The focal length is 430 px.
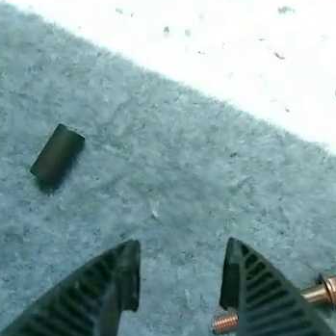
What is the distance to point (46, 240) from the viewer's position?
0.860ft

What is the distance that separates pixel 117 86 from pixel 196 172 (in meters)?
0.075

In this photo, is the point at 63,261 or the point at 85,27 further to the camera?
the point at 85,27

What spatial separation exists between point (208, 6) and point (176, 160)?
10.1 cm

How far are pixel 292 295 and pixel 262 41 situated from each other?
7.81 inches

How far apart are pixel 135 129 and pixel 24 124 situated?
0.231 ft

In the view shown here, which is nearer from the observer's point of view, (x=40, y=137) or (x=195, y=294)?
(x=195, y=294)

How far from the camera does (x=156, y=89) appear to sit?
0.889ft

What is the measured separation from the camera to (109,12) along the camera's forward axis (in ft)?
0.926

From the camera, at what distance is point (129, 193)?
26.2 cm

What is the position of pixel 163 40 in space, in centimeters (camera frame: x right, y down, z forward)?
(-0.3, -8.0, 27.6)

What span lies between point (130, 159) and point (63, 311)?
178mm

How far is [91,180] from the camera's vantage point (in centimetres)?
26.5

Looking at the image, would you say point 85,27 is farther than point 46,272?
Yes

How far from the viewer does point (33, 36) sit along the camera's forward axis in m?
0.284

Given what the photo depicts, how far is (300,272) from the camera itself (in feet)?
0.808

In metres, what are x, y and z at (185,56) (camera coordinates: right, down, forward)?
(0.011, -0.070, 0.273)

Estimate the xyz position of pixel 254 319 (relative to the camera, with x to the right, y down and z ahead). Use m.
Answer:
(0.020, 0.035, 0.099)

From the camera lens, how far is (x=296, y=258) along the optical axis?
0.813ft

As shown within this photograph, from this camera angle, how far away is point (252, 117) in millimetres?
263

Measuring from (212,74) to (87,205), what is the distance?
11.1 cm
